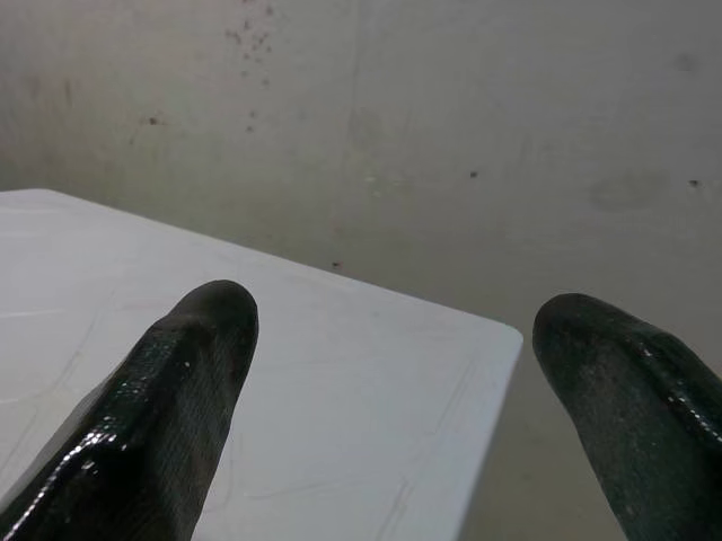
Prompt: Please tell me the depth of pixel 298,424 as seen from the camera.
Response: 286 mm

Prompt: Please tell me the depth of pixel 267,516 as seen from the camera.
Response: 225 mm

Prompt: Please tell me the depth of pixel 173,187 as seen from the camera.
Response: 873 mm

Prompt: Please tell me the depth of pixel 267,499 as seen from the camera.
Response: 234 mm

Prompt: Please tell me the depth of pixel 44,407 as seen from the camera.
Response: 284 mm

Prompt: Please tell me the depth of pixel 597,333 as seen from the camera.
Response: 82 mm

